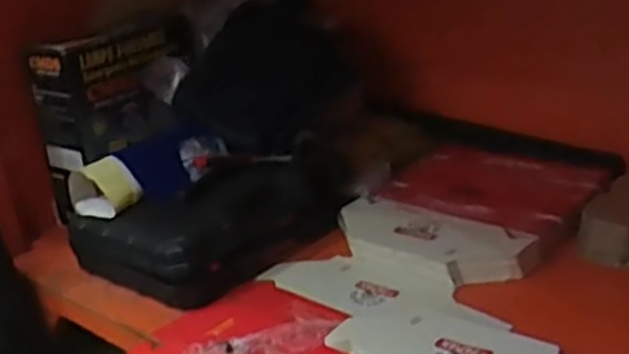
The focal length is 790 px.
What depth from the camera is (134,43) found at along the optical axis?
1.251 m

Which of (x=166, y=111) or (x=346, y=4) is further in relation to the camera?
(x=346, y=4)

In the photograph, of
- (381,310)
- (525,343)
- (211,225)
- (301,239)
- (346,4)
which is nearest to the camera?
(525,343)

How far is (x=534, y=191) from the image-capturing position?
1.149m

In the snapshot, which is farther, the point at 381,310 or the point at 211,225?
the point at 211,225

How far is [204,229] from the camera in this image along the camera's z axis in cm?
105.8

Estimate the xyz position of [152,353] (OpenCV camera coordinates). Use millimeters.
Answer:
(-193, 211, 939)

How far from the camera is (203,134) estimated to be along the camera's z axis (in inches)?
50.03

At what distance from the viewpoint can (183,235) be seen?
103.9cm

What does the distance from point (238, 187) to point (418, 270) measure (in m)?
0.275

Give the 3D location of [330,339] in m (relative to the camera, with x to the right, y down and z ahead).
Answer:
(0.018, 0.187, 0.911)

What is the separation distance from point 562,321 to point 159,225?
20.64 inches

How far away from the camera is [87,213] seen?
114.5 centimetres

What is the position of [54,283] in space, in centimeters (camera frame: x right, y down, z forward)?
(-38.9, 16.0, 116.4)

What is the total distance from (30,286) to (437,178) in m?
0.629

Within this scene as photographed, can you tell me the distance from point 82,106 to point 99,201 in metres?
0.162

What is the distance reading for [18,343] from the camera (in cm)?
113.1

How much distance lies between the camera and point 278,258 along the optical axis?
1143 millimetres

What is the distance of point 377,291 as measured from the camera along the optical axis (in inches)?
40.03

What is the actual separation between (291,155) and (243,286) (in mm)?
224

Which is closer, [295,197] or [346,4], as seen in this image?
[295,197]

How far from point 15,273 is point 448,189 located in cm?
65.2

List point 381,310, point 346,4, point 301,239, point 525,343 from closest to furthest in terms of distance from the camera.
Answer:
point 525,343, point 381,310, point 301,239, point 346,4
